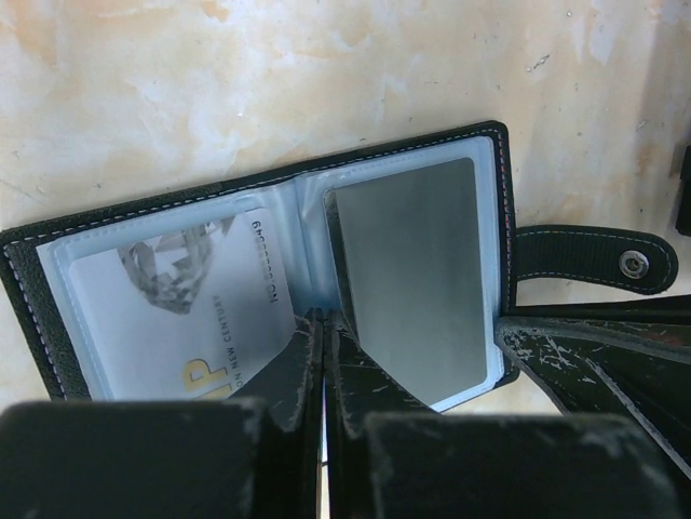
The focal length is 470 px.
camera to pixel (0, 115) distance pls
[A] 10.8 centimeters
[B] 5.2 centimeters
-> [A]
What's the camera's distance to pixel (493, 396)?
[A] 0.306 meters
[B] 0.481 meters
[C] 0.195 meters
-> [C]
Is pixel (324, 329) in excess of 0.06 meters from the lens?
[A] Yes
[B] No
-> [A]
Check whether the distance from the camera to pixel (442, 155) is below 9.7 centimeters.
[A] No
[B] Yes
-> [A]
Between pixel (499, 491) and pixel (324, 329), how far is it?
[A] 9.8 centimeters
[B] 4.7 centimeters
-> [A]
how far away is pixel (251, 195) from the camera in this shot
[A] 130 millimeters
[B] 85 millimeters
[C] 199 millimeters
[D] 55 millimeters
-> [A]
